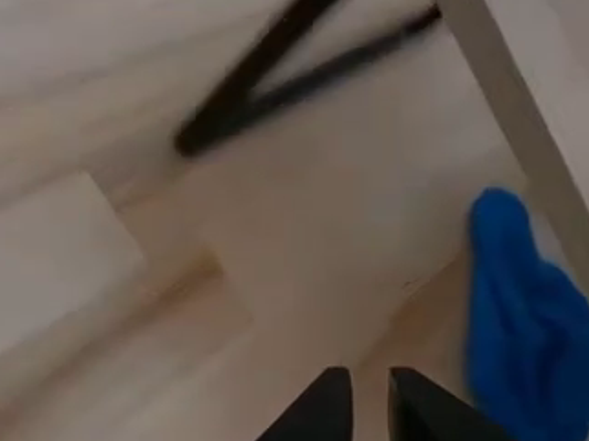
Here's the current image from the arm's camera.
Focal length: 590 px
Q: if the hand moves 0.4 m straight ahead, does it still fall short of the cloth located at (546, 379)
A: No.
Q: Left of the end effector or right of it, where's the cloth?
A: right
